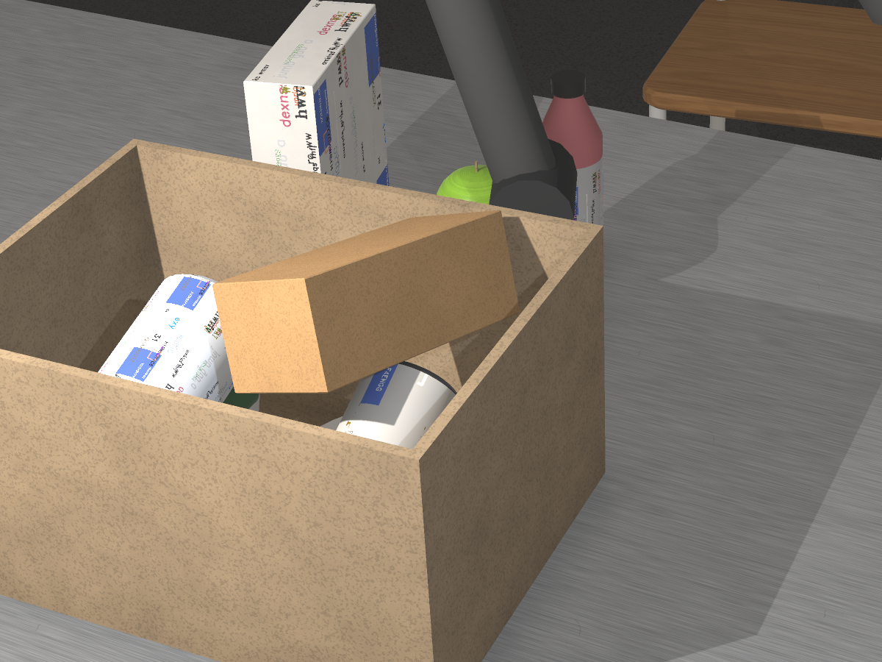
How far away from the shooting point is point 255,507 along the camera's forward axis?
124.3 centimetres

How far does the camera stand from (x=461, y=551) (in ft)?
4.106

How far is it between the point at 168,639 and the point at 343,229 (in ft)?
1.112

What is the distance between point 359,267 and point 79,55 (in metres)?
1.043

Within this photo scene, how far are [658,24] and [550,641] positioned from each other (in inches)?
128.32

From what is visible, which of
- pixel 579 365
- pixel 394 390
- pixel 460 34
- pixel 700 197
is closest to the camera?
pixel 394 390

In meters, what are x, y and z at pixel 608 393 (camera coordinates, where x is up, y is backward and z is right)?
(-0.051, -1.589, 0.138)

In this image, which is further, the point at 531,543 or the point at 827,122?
the point at 827,122

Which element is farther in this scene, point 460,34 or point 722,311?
point 722,311

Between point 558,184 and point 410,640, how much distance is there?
486 mm

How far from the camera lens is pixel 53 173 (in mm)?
1970

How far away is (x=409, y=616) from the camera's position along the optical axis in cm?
123.2

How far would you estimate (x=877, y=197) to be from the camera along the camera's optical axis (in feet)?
6.032

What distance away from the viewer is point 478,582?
129.1cm

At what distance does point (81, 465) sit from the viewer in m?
1.298

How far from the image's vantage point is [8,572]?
1.396 m

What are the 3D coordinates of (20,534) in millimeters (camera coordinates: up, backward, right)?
(-144, -1366, -297)

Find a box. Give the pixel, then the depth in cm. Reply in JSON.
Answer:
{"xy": [365, 303], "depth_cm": 127.5}
